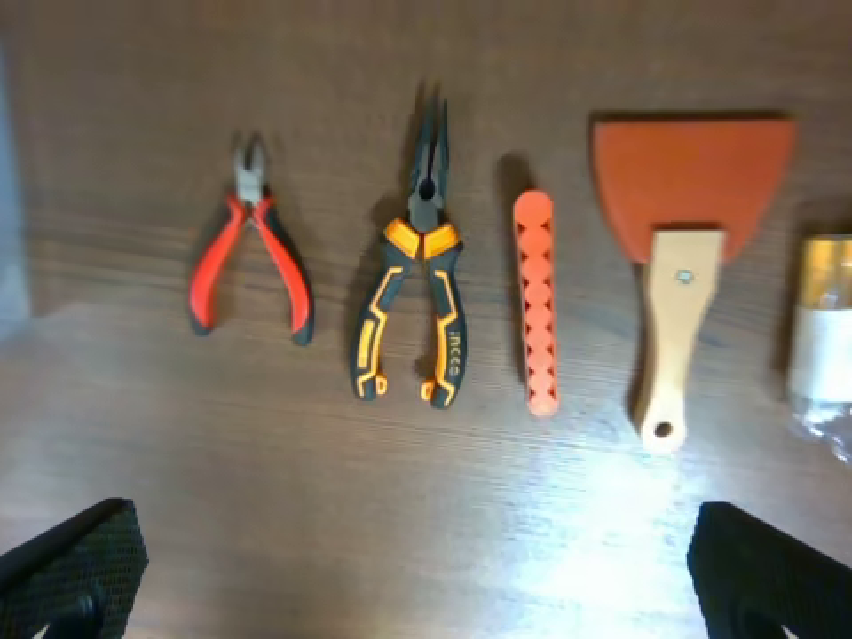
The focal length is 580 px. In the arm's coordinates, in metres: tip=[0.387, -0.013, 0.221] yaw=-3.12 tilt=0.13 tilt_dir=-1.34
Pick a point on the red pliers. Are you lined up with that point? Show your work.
Red pliers: at (247, 203)
Where the gripper would land: (424, 264)
Offset right in the image: about -0.093 m
Offset up in the image: about 0.030 m
Image right, in the arm's axes = (cos(yaw), sin(yaw)) = (cos(-3.12), sin(-3.12)) = (-1.000, -0.022)
Image up, in the arm's axes = (-sin(yaw), cos(yaw)) = (0.022, -1.000)
Move = offset right * image right + offset up * image up = -0.093 * (-1.000, -0.022) + 0.030 * (0.022, -1.000) = (0.094, -0.028) m
Target = tip + move = (0.387, -0.013) + (0.094, -0.028) = (0.481, -0.041) m
Length of the move = sqrt(0.094^2 + (-0.028)^2) = 0.098 m
Lined up (within 0.02 m)? 0.098 >= 0.02, so no
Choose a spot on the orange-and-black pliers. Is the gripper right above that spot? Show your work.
Orange-and-black pliers: at (421, 238)
Where the gripper would land: (424, 264)
Offset right in the image: about -0.002 m
Offset up in the image: about 0.013 m
Image right, in the arm's axes = (cos(yaw), sin(yaw)) = (cos(-3.12), sin(-3.12)) = (-1.000, -0.022)
Image up, in the arm's axes = (-sin(yaw), cos(yaw)) = (0.022, -1.000)
Move = offset right * image right + offset up * image up = -0.002 * (-1.000, -0.022) + 0.013 * (0.022, -1.000) = (0.002, -0.013) m
Target = tip + move = (0.387, -0.013) + (0.002, -0.013) = (0.389, -0.026) m
Length of the move = sqrt(0.002^2 + (-0.013)^2) = 0.013 m
Lined up (within 0.02 m)? 0.013 < 0.02, so yes
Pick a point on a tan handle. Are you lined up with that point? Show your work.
Tan handle: at (682, 272)
Where the gripper would land: (424, 264)
Offset right in the image: about 0.133 m
Offset up in the image: about -0.003 m
Image right, in the arm's axes = (cos(yaw), sin(yaw)) = (cos(-3.12), sin(-3.12)) = (-1.000, -0.022)
Image up, in the arm's axes = (-sin(yaw), cos(yaw)) = (0.022, -1.000)
Move = offset right * image right + offset up * image up = 0.133 * (-1.000, -0.022) + (-0.003) * (0.022, -1.000) = (-0.133, 0.000) m
Target = tip + move = (0.387, -0.013) + (-0.133, 0.000) = (0.254, -0.013) m
Length of the move = sqrt((-0.133)^2 + 0.000^2) = 0.133 m
Lined up (within 0.02 m)? 0.133 >= 0.02, so no
